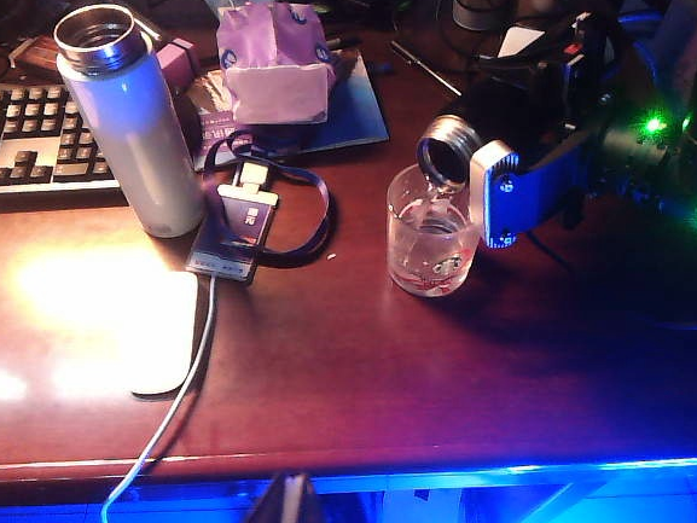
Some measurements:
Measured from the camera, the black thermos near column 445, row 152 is 40.1 cm away.
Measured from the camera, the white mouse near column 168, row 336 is 45.4 cm away.
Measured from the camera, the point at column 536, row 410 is 42.0 cm away.
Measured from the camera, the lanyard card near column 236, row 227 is 51.9 cm away.
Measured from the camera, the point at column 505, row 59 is 40.6 cm away.
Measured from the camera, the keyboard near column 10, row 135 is 55.8 cm away.
